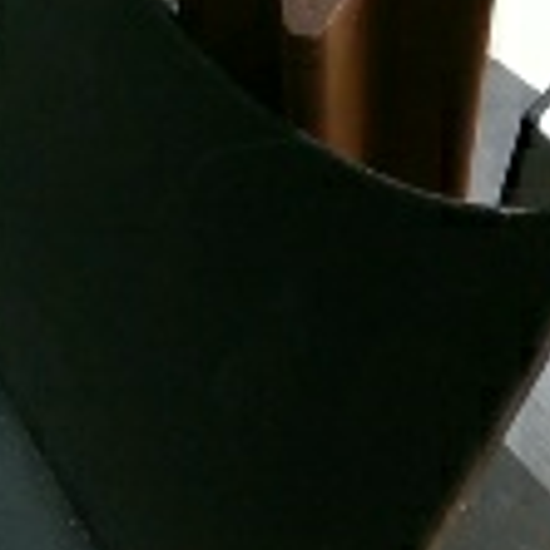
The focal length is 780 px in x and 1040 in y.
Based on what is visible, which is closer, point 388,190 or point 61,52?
point 388,190

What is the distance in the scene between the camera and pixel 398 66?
13.0 cm

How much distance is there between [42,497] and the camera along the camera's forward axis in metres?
0.12

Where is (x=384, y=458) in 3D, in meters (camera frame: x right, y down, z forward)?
(0.014, 0.018, 0.100)

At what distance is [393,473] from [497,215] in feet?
0.09

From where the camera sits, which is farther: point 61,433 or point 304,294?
point 61,433

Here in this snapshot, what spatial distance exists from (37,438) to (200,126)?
0.05 meters

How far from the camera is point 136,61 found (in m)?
0.13

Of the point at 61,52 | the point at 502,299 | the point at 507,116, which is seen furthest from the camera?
the point at 507,116

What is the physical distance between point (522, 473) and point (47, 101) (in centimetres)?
12.7

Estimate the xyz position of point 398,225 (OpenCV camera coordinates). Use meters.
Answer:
(0.016, -0.005, 0.103)

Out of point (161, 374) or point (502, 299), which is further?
point (161, 374)

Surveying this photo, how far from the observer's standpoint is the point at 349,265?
0.349 feet

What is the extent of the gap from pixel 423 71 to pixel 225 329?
4.7 cm

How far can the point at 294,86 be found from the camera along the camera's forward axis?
117mm

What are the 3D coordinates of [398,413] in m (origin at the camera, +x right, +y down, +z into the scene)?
(0.016, 0.013, 0.100)

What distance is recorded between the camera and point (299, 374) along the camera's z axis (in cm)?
10.8

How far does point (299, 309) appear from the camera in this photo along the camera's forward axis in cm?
10.9

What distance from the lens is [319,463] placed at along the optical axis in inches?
4.12

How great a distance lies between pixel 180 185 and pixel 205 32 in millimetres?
23

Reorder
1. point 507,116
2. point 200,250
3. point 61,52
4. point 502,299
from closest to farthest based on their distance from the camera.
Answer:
point 502,299
point 200,250
point 61,52
point 507,116

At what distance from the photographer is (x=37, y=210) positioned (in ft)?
0.46

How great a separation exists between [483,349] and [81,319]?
68mm
